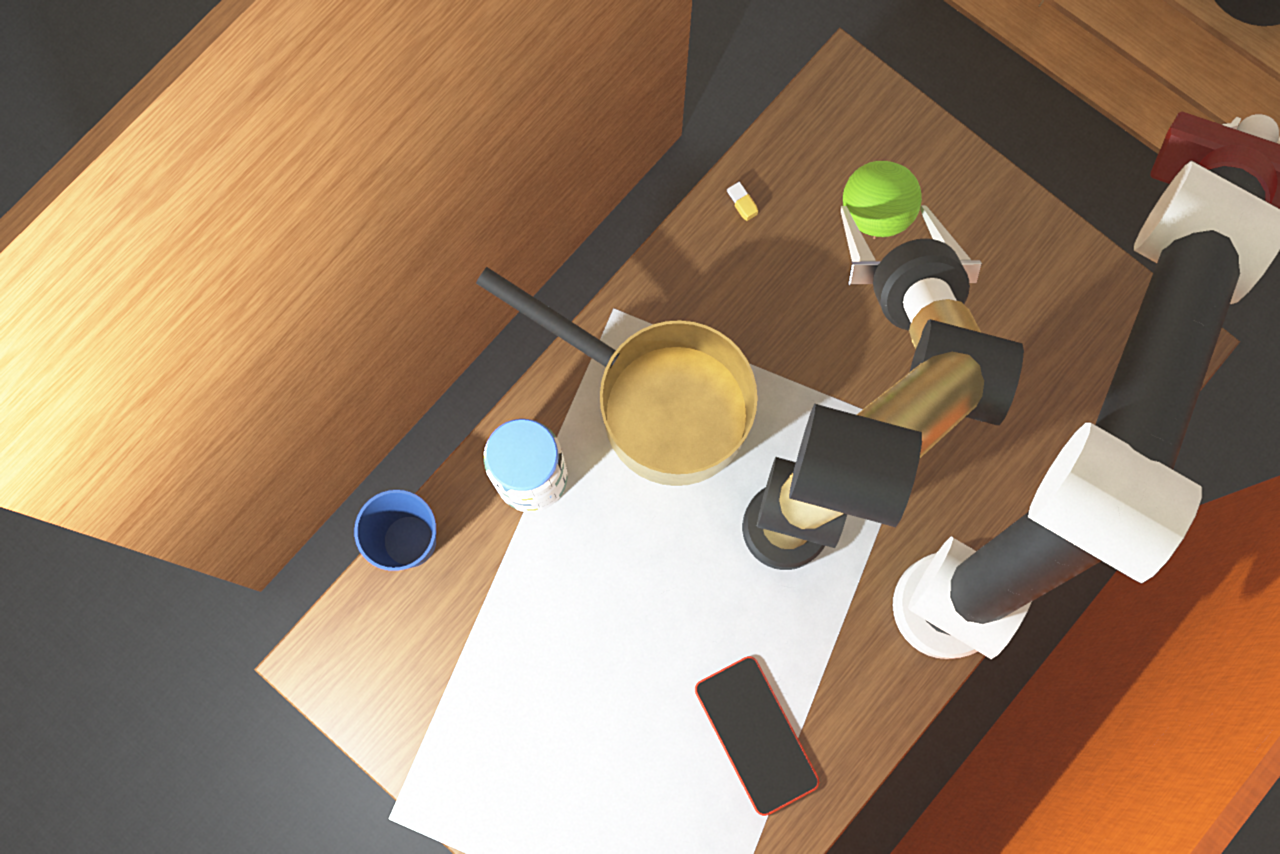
How far does the jar @ (526, 465) sit from the plug @ (743, 201), in feet? Tell me briefly. Answer: Straight line: 1.4 feet.
Let me know the depth of the jar @ (526, 465). (Unit: feet) Tell me briefly. Answer: Around 4.8 feet.
Estimate the camera's range to the phone @ (756, 736). (Unit: feet) Answer in a sentence. Answer: The depth is 5.0 feet.
The plug @ (743, 201) — depth, in feet? Answer in a sentence. Answer: Its depth is about 5.4 feet.
how far away is the surface at (915, 586) from the phone @ (756, 736)
(Unit: feet) Tell me briefly. Answer: Roughly 0.8 feet in a straight line.
